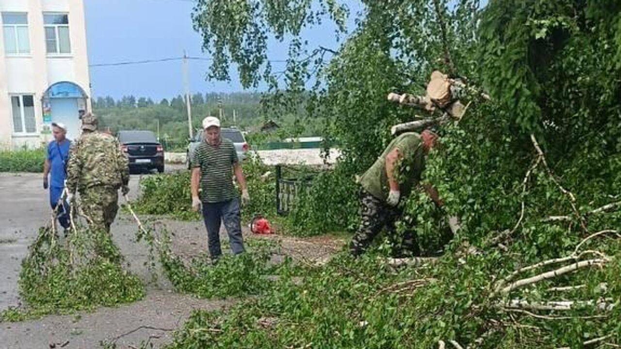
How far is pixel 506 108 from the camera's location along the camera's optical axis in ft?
15.9

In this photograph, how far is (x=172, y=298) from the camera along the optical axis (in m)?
6.33

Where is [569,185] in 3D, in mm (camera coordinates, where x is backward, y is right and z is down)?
(-4527, 1633, 70)

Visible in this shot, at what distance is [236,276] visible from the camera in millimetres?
6199

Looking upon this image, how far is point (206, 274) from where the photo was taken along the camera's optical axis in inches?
259

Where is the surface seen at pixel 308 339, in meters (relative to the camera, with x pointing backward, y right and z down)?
(-3.62, -0.01, 0.83)

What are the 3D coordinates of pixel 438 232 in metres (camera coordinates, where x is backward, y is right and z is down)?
(-5.60, 1.00, 0.45)

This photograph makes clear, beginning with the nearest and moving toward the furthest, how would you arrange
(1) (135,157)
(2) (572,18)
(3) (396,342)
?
(3) (396,342)
(2) (572,18)
(1) (135,157)

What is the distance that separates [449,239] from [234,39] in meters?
5.21

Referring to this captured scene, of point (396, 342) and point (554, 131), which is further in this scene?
point (554, 131)

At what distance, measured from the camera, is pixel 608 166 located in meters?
4.50

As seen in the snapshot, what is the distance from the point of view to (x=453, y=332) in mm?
3168

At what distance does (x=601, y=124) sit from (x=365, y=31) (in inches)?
167

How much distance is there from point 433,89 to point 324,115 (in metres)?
3.28

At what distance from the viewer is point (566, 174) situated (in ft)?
15.1

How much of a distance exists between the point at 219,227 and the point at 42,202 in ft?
31.5

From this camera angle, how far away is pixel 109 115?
4322cm

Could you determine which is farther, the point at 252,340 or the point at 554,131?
the point at 554,131

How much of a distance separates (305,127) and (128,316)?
4.96 m

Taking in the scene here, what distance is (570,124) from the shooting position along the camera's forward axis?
198 inches

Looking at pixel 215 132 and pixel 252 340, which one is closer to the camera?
pixel 252 340

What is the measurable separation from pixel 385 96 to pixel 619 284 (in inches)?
215

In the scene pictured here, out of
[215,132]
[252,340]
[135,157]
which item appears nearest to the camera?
[252,340]
